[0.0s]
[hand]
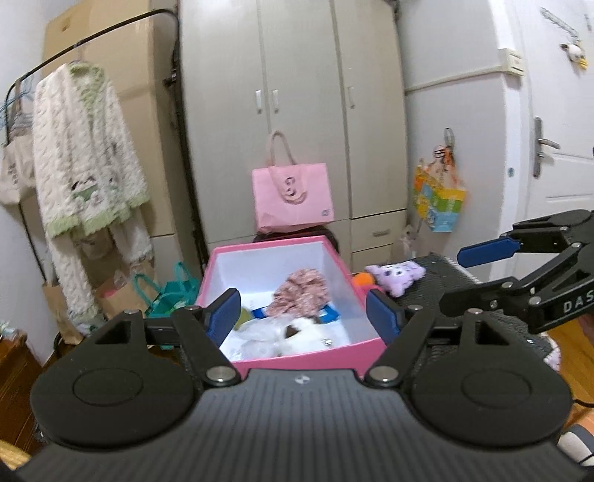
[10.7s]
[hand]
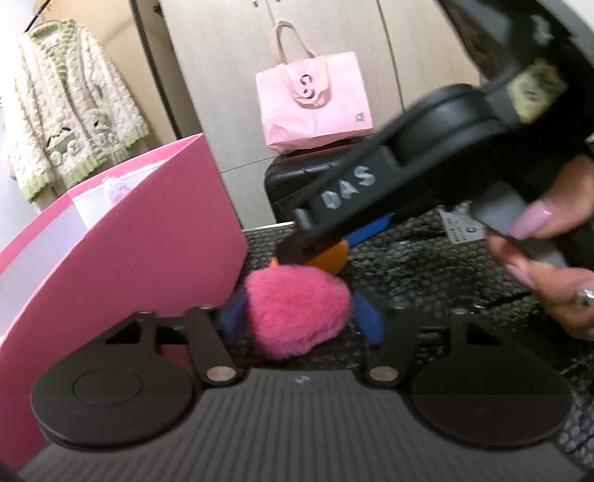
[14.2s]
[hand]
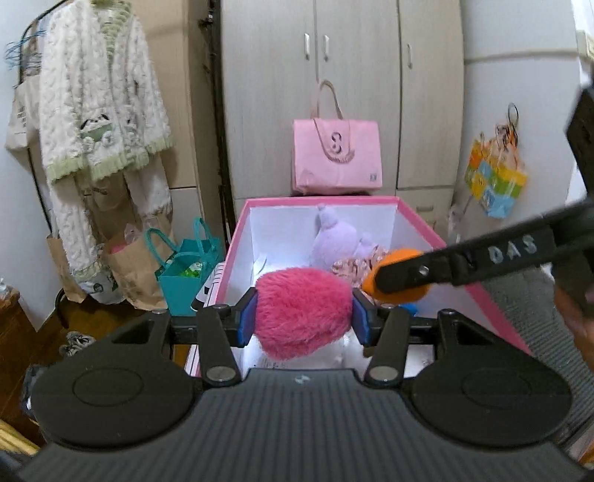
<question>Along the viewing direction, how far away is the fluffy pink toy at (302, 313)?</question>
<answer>I'd estimate 12.8 centimeters.</answer>
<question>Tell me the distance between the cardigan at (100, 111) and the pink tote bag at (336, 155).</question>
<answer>Close to 80.2 centimeters.</answer>
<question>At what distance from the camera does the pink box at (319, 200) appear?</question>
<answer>Roughly 35.1 centimeters.</answer>
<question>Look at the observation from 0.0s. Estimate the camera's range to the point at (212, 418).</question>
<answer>It's about 4.4 centimeters away.</answer>
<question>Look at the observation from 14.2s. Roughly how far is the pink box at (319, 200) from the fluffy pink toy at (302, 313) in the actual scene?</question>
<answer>23.7 centimeters or so.</answer>
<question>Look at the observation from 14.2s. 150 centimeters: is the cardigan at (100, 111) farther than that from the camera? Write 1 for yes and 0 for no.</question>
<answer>0</answer>
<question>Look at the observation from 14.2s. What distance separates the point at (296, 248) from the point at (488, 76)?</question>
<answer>I get 113.8 centimeters.</answer>
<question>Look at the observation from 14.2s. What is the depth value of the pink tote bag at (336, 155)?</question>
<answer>The pink tote bag at (336, 155) sits about 94.4 centimeters away.</answer>
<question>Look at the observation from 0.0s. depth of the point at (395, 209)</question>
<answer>Maybe 141.3 centimeters.</answer>
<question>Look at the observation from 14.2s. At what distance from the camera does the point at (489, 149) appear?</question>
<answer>It's about 81.0 centimeters away.</answer>
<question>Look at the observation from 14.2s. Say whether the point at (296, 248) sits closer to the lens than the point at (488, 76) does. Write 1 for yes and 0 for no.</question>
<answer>1</answer>
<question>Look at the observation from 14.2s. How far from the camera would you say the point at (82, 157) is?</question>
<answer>I'd say 55.3 centimeters.</answer>
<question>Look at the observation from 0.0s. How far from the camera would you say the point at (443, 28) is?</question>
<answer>Depth: 80.5 centimeters.</answer>
